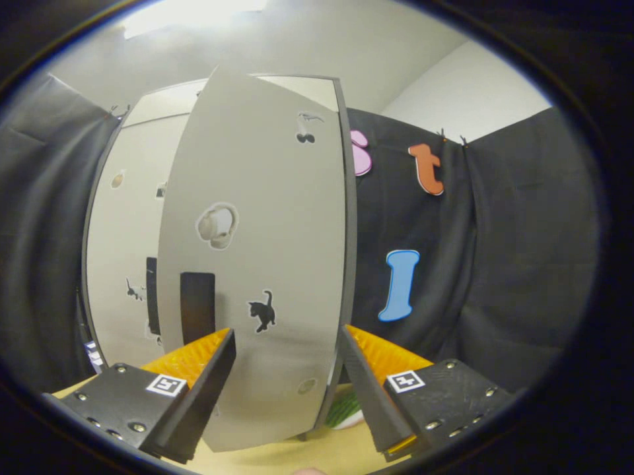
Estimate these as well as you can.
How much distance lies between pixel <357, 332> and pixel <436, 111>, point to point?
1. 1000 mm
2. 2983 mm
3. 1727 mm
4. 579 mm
3
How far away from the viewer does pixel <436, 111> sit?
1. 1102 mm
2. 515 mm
1
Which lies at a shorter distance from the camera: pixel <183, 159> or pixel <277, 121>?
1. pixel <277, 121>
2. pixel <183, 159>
2
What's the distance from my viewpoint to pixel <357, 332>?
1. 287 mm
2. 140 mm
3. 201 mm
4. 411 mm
2
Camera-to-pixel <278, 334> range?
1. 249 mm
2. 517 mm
1
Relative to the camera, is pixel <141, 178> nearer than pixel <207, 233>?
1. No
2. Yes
1
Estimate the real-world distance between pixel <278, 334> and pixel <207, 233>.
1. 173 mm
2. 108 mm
1
